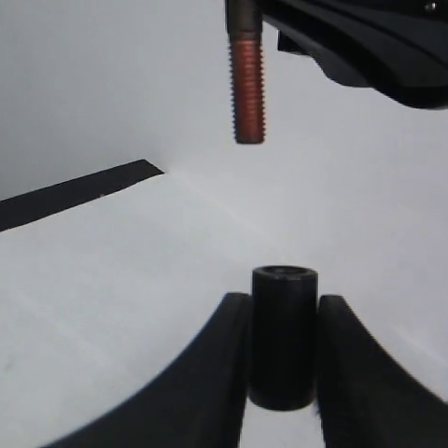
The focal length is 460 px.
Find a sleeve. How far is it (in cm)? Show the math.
Pixel: (282, 342)
Opposite edges: (281, 411), (285, 266)
Apparent span = √((285 - 281)² + (411 - 266)²) = 145 px
Real span ≈ 3.4 cm
Distance from the camera = focal length × real span / apparent span = 460 × 3.4 / 145 = 10.8 cm
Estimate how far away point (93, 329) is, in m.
0.515
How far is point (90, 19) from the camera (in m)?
0.820
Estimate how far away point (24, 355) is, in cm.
45.8
